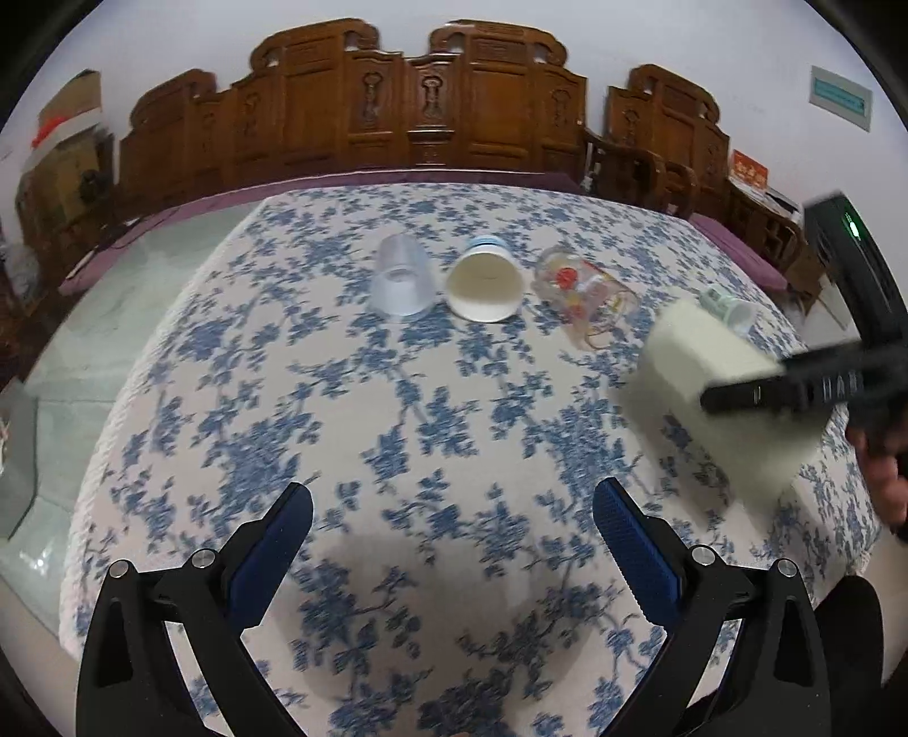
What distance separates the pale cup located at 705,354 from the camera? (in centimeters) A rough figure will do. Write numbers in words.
Seventeen centimetres.

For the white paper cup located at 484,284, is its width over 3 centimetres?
Yes.

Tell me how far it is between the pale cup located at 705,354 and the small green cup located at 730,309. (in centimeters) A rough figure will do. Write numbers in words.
Twenty-four centimetres.

